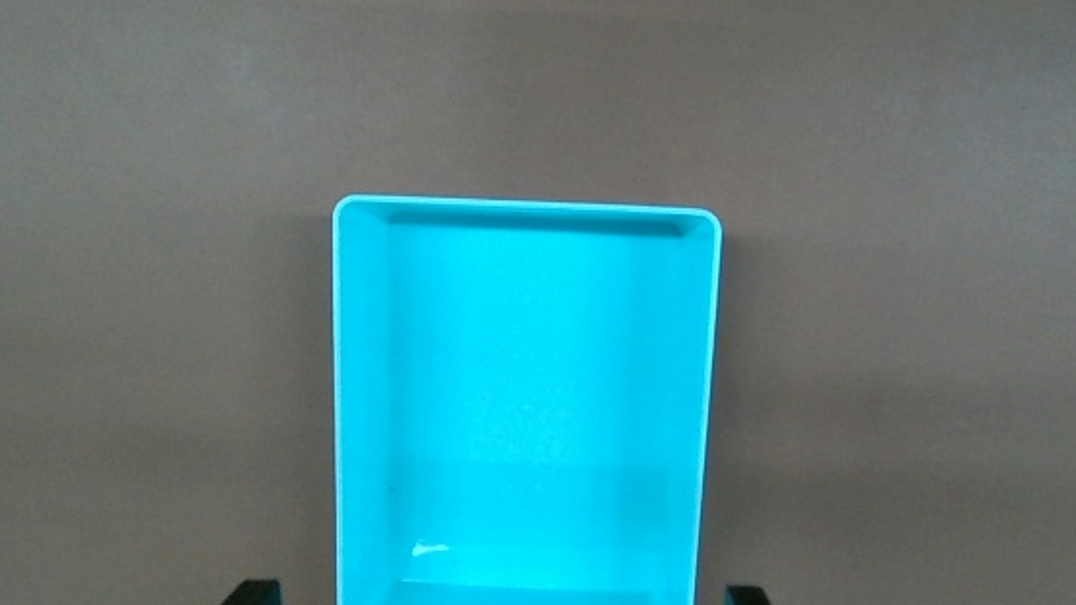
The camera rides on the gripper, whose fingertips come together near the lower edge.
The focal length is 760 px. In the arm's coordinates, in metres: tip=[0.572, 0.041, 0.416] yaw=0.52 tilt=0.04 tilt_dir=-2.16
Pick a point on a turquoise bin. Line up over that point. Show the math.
Turquoise bin: at (526, 343)
Going straight down, the gripper lands at: (558, 337)
Error right in the picture ≈ -0.024 m
Error up in the picture ≈ -0.005 m
Picture right, in the arm's axes = (cos(yaw), sin(yaw)) = (cos(0.52), sin(0.52)) = (0.868, 0.497)
Picture up, in the arm's axes = (-sin(yaw), cos(yaw)) = (-0.497, 0.868)
Move = error right × picture right + error up × picture up = -0.024 × (0.868, 0.497) + (-0.005) × (-0.497, 0.868) = (-0.018, -0.016) m
New position = tip + move = (0.572, 0.041) + (-0.018, -0.016) = (0.554, 0.025) m
Distance to move = √((-0.018)² + (-0.016)²) = 0.024 m
Lined up before moving (within 0.02 m)? 0.024 ≥ 0.02, so no
